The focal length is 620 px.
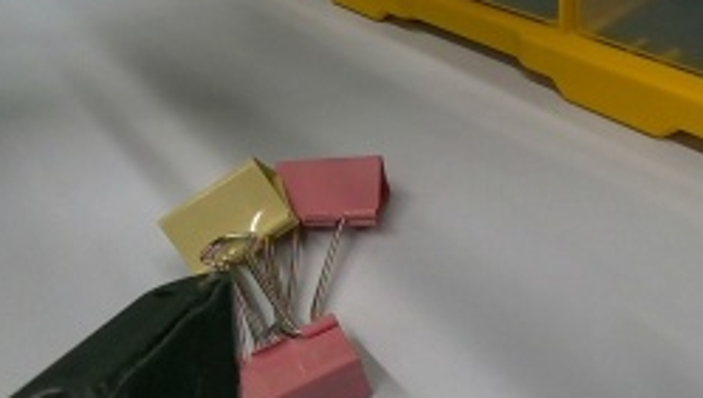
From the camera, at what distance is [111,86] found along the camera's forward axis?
37.7cm

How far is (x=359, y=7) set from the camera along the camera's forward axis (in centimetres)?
37.9

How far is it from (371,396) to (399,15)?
23.8 cm

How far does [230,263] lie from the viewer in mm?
220

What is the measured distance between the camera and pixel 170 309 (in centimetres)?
8.0

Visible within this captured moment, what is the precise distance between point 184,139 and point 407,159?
0.381 feet

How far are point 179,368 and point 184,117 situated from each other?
0.887 ft

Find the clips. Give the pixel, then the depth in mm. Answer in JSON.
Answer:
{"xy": [297, 382], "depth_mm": 167}

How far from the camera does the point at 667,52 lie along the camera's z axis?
230 mm

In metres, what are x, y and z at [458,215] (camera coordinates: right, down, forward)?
(0.041, 0.006, 0.227)

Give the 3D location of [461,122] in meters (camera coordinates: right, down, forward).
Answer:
(0.050, -0.034, 0.273)

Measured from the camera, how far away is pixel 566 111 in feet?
0.86

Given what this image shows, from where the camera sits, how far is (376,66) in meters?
0.33

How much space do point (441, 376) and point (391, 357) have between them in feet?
0.06

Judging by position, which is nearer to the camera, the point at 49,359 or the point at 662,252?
the point at 662,252

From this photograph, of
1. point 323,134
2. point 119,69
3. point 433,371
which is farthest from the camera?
point 119,69

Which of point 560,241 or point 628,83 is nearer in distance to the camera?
point 560,241

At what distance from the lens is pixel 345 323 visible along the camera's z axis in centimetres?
20.1
